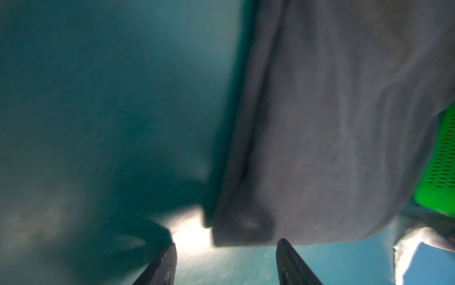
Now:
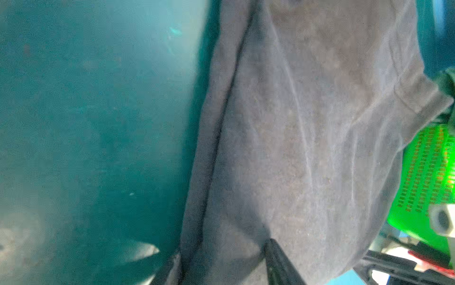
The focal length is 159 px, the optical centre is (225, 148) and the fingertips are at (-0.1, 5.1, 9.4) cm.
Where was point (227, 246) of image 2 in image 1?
[271, 178]
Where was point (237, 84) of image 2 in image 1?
[283, 31]
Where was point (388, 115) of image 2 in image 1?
[424, 76]
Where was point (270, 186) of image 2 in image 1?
[310, 131]
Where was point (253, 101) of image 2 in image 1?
[298, 46]
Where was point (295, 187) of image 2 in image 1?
[331, 136]
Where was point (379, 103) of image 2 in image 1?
[415, 62]
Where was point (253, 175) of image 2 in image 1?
[295, 117]
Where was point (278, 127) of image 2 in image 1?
[320, 75]
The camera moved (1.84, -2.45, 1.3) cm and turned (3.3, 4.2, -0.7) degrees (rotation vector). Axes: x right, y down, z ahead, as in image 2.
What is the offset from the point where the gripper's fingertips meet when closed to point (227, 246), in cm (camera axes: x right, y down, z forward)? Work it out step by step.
Match in image 1: (271, 178)
Lens distortion: small, but non-square pixels can throw off triangulation
Estimated depth ≈ 8.2 cm
Right of the camera ≈ 0.1 cm
Down from the camera ≈ 4.7 cm
Offset = (right, down, depth) − fingertips = (0.1, 4.7, 8.2) − (-0.1, 5.1, 9.4) = (0.2, -0.4, -1.2) cm
Between the fingers? yes
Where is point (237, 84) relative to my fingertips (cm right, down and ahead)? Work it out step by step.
Match in image 1: (283, 31)
Lens distortion: small, but non-square pixels can throw off triangulation
Estimated depth ≈ 7.6 cm
Right of the camera ≈ 0.6 cm
Down from the camera ≈ -2.9 cm
Offset = (right, down, depth) − fingertips = (0.6, -2.9, 7.6) − (-0.1, 5.1, 9.4) = (0.7, -8.0, -1.8) cm
Between the fingers? no
